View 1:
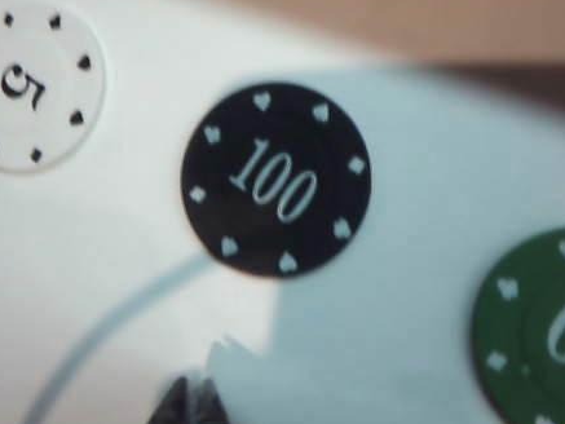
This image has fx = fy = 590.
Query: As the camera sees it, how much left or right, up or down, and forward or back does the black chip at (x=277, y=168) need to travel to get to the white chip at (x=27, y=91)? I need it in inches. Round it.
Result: left 2 inches; up 1 inch; forward 1 inch
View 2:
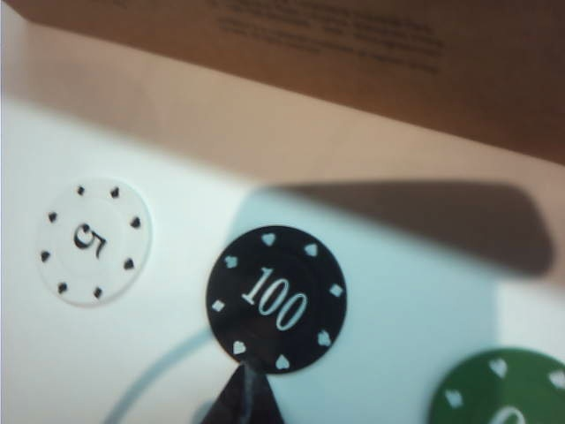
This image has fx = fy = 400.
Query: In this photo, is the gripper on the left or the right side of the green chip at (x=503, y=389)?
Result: left
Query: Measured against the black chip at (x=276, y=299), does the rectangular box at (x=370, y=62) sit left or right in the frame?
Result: right
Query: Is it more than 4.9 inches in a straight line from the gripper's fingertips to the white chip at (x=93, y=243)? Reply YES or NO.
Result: NO
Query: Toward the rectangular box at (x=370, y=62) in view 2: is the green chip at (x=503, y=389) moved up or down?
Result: up
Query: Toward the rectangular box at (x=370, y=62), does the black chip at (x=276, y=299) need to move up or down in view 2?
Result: up
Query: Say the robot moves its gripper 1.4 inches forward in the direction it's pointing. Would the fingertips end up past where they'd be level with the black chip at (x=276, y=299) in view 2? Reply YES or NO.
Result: YES
